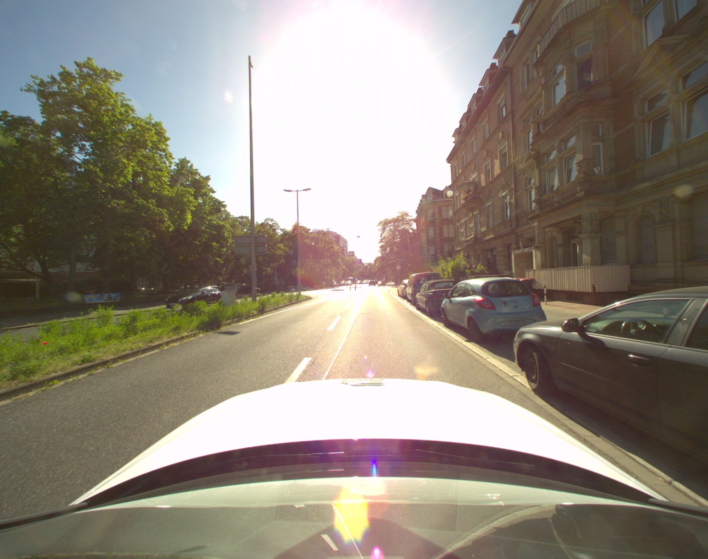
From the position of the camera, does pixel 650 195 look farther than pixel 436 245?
No

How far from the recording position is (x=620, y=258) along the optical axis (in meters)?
10.6

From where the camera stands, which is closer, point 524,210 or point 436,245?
point 524,210

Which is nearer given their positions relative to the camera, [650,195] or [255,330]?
[255,330]

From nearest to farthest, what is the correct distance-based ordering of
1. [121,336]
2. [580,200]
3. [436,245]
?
[121,336], [580,200], [436,245]

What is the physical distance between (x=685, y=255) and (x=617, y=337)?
1020cm

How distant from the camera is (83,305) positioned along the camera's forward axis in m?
18.7

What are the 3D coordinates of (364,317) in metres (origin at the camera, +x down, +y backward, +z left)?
(1.61, -11.05, -0.22)

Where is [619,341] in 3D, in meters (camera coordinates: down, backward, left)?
(0.58, -2.44, -2.40)

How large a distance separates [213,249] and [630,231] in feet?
115

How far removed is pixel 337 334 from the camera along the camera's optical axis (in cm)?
754

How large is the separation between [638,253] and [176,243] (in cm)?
3616

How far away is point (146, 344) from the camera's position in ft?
19.6

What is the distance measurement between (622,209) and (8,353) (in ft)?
59.1

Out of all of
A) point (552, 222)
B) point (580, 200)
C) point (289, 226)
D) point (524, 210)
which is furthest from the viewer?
point (289, 226)

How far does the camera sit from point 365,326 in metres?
8.78

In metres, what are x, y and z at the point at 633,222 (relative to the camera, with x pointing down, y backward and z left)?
(-2.10, -10.14, -10.52)

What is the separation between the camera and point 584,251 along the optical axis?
10.9m

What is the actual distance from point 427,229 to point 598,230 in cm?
4130

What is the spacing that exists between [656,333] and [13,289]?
54785 mm

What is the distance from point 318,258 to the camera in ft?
198

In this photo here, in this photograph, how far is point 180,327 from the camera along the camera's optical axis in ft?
24.3

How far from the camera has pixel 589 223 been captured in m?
10.6
